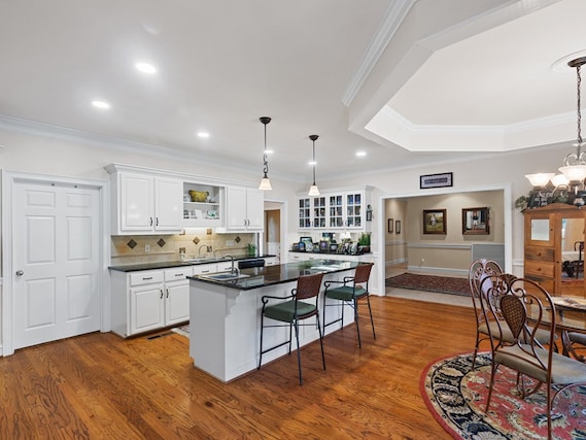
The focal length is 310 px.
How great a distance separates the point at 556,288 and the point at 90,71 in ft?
18.7

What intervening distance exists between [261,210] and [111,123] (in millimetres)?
3071

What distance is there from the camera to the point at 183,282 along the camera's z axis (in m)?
4.53

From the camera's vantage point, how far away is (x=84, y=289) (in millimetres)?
4090

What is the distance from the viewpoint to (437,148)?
14.7 feet

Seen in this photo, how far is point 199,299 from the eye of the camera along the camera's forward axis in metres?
3.15

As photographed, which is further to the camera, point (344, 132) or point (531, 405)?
point (344, 132)

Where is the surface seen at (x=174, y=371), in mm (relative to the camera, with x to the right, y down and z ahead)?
(-1185, 1513, 3066)

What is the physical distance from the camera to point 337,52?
7.27 ft

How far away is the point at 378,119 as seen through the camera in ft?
11.7

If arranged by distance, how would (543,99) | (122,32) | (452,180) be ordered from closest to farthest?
(122,32) → (543,99) → (452,180)

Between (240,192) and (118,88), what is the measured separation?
3105mm

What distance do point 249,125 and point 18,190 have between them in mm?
2830

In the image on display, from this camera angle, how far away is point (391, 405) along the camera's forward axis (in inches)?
99.2

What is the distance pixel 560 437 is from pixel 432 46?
2688 millimetres

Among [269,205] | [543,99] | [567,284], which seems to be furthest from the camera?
[269,205]

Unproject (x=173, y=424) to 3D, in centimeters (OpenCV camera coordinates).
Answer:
(-88, 150, 226)

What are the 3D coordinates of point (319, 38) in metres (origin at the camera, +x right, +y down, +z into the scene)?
(0.18, -1.20, 2.05)

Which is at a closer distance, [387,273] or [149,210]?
[149,210]

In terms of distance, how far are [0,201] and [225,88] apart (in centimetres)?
290

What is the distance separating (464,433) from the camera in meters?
2.16

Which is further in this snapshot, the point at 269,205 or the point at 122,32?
the point at 269,205

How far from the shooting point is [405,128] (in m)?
4.20
